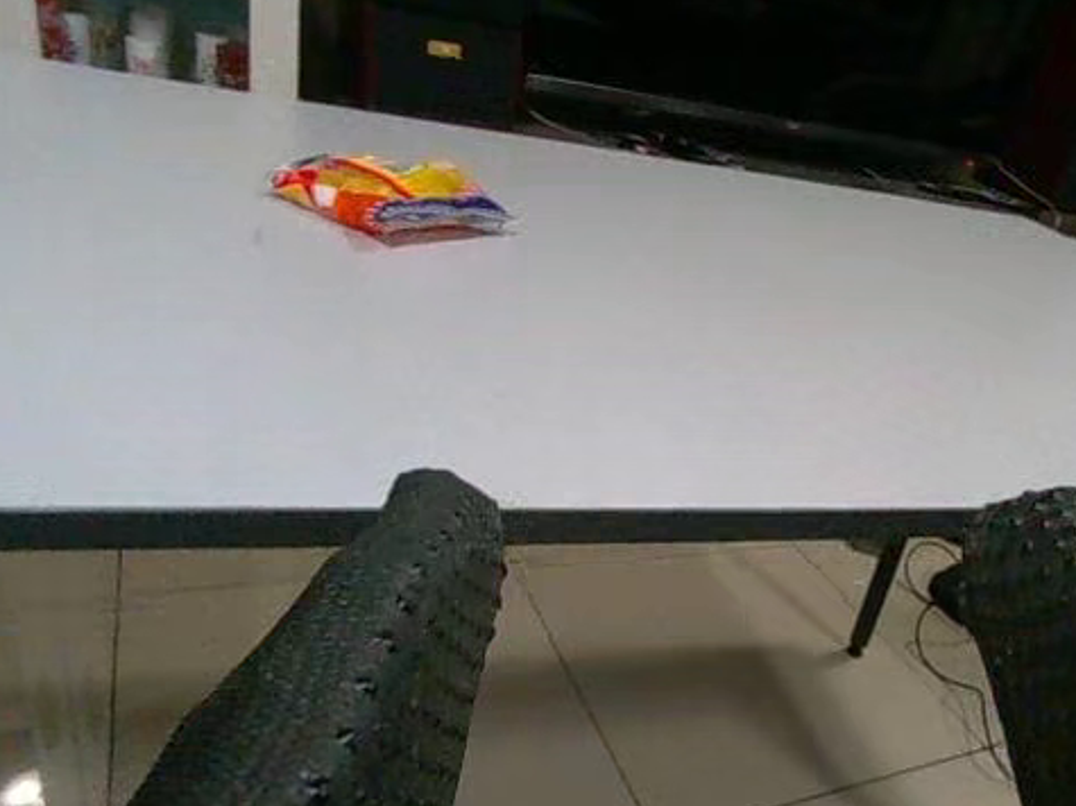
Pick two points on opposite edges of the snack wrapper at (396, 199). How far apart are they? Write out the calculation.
Actual size ≈ 13.6 cm
Opposite edges: (274, 192), (502, 206)
Size in the image = √((502 - 274)² + (206 - 192)²) = 228 px
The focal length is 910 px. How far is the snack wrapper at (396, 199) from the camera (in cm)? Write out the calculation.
Distance from the camera = focal length · actual size / size in the image = 910 · 13.6 / 228 = 54.3 cm
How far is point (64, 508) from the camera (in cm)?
25.1
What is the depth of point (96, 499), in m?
0.257
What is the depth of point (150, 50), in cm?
117.1
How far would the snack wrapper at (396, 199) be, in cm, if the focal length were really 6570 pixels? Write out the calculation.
Distance from the camera = focal length · actual size / size in the image = 6570 · 13.6 / 228 = 391.9 cm
